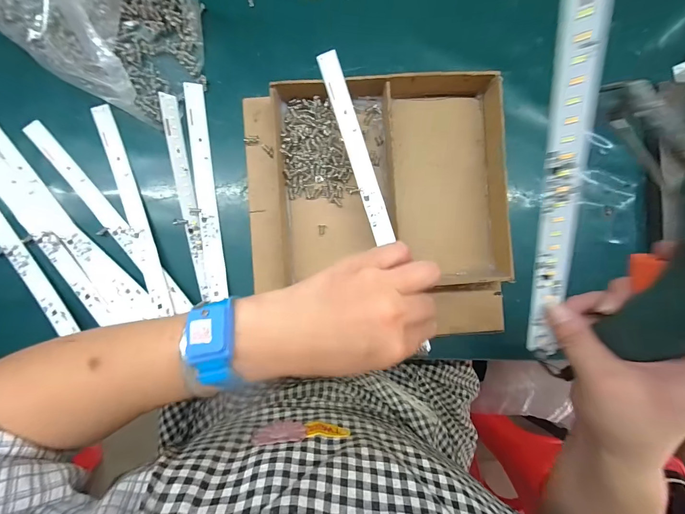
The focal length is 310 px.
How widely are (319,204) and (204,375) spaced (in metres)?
0.193

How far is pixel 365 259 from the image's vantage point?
0.218m

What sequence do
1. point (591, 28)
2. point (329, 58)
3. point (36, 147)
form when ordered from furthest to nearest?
point (36, 147)
point (329, 58)
point (591, 28)

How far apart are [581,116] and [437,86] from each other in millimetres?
169

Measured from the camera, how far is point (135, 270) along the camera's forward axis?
311 millimetres

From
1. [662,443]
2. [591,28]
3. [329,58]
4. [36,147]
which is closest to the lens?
[591,28]

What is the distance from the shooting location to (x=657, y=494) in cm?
21.2

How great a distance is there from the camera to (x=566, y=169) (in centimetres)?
19.0

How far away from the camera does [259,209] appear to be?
326 millimetres

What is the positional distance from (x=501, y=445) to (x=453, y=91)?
2.592ft

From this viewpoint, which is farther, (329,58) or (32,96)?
(32,96)

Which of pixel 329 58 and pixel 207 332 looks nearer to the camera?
pixel 207 332

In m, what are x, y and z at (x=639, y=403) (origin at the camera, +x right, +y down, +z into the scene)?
(0.178, 0.088, 0.187)

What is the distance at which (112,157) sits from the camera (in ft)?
1.057

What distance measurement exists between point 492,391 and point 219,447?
26.53 inches

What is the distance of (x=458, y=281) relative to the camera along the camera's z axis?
1.055 ft

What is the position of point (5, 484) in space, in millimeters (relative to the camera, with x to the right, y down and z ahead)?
(-162, 110, 150)

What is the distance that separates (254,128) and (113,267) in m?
0.200

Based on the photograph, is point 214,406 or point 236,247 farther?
point 214,406

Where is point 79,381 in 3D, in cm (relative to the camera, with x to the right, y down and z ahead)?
(-16.2, 7.7, 19.2)

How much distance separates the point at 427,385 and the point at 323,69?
1.284ft

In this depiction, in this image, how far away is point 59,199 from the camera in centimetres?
31.8

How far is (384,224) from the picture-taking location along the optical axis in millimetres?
281
